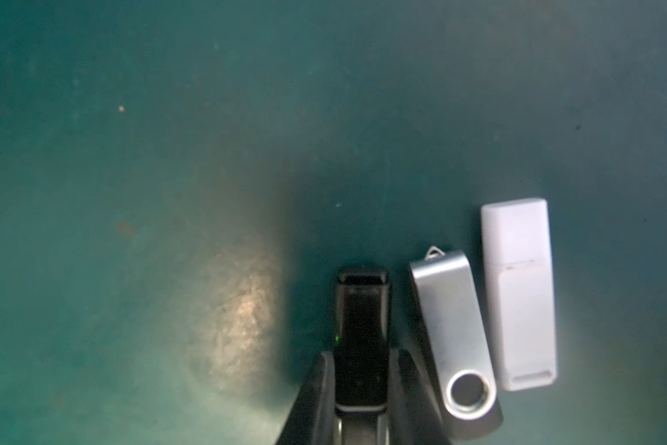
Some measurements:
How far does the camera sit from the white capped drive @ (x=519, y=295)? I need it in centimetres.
The white capped drive @ (x=519, y=295) sits about 8.8cm away.
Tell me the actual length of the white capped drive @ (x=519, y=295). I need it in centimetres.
5.5cm end to end.
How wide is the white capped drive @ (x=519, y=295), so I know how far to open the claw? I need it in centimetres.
Probably around 2.0cm.
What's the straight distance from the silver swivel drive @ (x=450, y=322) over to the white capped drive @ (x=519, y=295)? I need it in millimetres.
I get 23mm.
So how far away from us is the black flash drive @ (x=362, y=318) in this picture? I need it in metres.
Looks like 0.084m.
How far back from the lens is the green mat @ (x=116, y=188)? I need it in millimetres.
Somewhere near 86mm.
